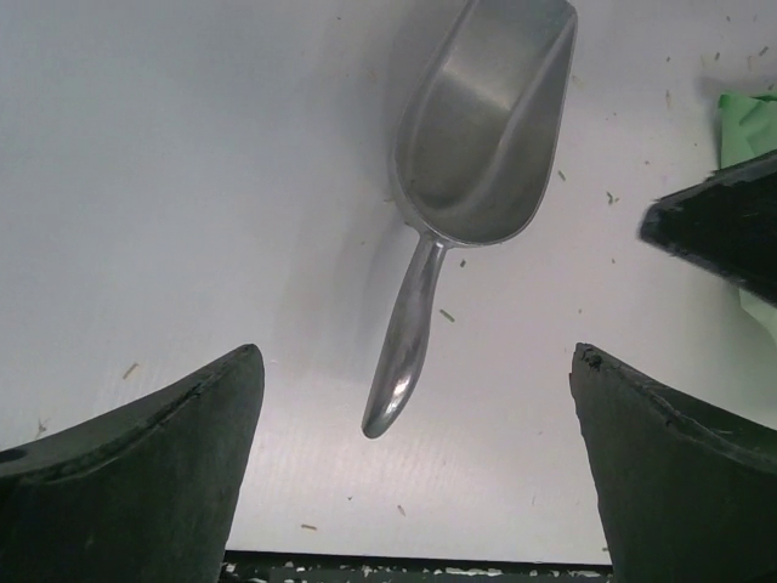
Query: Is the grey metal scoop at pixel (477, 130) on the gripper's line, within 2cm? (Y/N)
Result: N.
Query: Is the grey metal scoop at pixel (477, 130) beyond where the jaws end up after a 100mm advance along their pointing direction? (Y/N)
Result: Y.
